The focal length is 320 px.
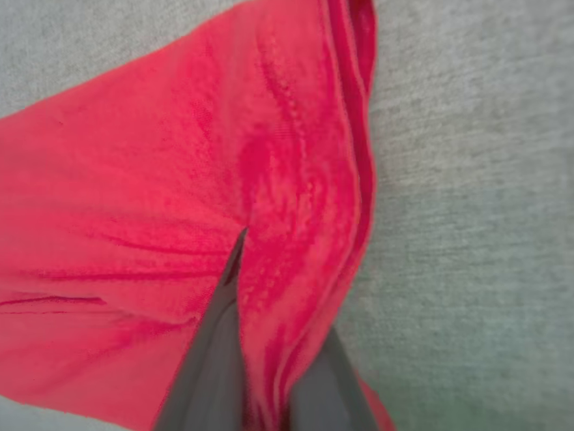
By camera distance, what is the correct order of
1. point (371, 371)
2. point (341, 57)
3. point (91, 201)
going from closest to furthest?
point (341, 57)
point (371, 371)
point (91, 201)

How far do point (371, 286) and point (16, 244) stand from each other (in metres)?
0.175

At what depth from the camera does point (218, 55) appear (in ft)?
0.336

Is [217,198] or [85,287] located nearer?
[217,198]

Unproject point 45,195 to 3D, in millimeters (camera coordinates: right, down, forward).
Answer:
(-115, -9, 140)

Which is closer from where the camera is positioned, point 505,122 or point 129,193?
point 505,122

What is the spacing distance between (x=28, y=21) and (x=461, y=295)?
223 millimetres

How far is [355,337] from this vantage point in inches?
4.15

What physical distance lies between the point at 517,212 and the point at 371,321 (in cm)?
5.0

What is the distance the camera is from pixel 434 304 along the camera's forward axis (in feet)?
0.317

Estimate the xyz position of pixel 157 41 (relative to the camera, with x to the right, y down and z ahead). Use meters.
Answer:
(-0.050, -0.068, 0.117)

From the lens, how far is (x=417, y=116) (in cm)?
9.2

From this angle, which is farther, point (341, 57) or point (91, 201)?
point (91, 201)

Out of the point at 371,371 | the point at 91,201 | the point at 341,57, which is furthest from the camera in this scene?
the point at 91,201

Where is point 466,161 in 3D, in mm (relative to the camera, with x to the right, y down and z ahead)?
(48, -15, 90)

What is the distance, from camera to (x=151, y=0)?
117 millimetres

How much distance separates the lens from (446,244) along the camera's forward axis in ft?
0.308

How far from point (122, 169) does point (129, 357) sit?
8.1 cm

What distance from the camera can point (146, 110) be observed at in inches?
4.50

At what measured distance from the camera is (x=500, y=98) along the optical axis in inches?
3.38

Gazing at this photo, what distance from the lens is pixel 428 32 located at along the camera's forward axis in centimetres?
8.9

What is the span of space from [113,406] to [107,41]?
164 millimetres

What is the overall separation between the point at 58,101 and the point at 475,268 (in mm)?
169
